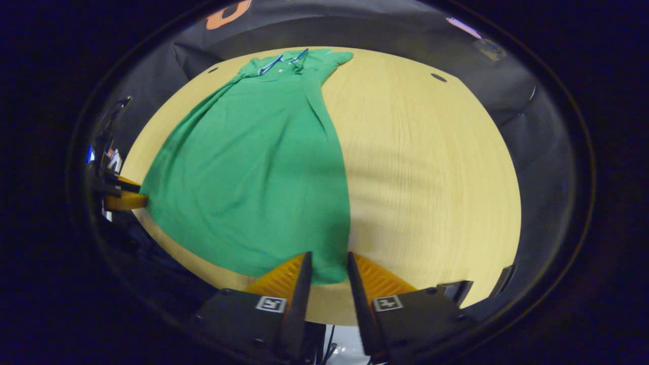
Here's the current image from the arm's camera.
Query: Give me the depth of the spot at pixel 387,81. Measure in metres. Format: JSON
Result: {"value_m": 0.245}
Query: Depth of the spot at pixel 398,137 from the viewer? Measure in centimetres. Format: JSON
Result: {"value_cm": 18.6}
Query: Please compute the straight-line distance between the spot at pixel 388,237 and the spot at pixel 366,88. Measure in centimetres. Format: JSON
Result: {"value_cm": 26.7}
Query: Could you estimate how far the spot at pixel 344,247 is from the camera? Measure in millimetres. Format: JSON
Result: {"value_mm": 141}
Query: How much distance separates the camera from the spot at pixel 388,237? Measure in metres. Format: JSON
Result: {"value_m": 0.142}
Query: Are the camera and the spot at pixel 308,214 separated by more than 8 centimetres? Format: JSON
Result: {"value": true}
